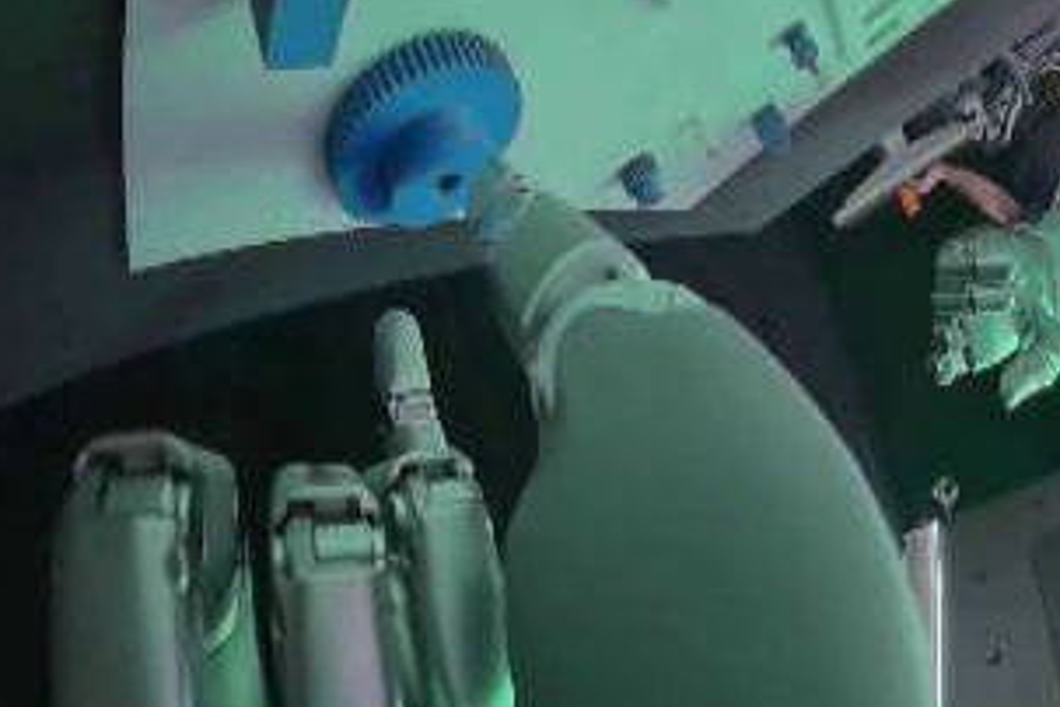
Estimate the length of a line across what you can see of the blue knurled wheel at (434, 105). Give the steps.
Physical span ≈ 5.5 cm
Edge pixels: (358, 214), (481, 40)
Span in pixels = √((481 − 358)² + (214 − 40)²) = 213 px
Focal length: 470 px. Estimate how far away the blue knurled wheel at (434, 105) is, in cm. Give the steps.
Distance = focal length × physical span / span in pixels = 470 × 5.5 / 213 = 12.1 cm
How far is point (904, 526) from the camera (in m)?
2.332
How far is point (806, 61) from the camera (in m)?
0.178
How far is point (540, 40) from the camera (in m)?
0.124
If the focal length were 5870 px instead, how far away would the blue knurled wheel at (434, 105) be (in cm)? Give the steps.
Distance = focal length × physical span / span in pixels = 5870 × 5.5 / 213 = 151.6 cm
